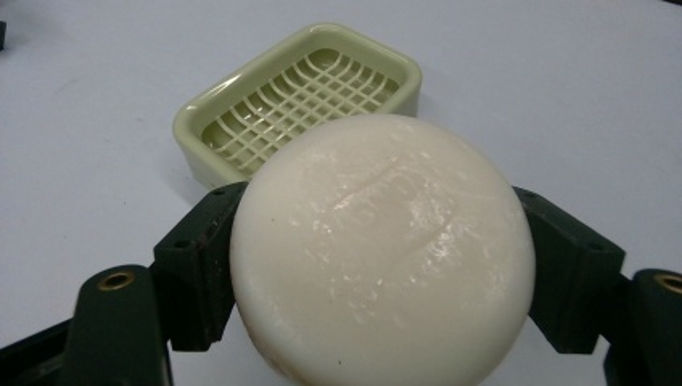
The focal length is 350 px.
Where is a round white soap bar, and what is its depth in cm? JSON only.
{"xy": [382, 258], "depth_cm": 6.6}
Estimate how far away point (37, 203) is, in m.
0.19
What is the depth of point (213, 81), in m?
0.24
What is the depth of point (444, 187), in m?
0.07
